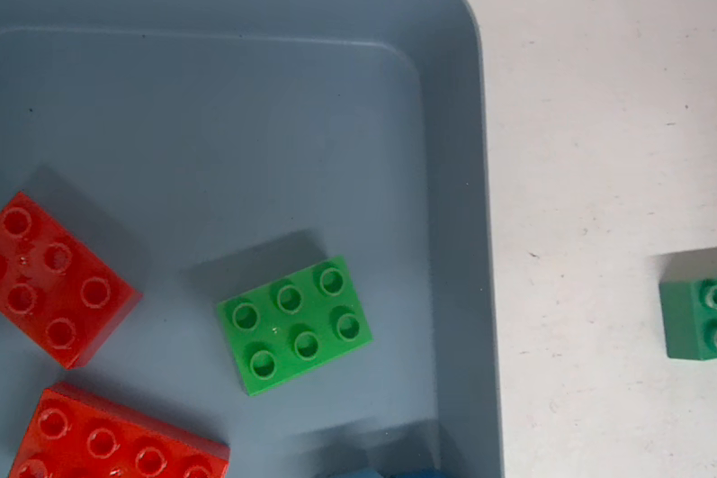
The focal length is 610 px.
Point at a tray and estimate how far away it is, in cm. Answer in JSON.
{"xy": [231, 107], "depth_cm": 23.1}
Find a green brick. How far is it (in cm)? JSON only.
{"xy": [291, 325], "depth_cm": 21.0}
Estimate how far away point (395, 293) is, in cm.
24.1
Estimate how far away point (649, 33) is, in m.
0.27
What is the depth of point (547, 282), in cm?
25.7
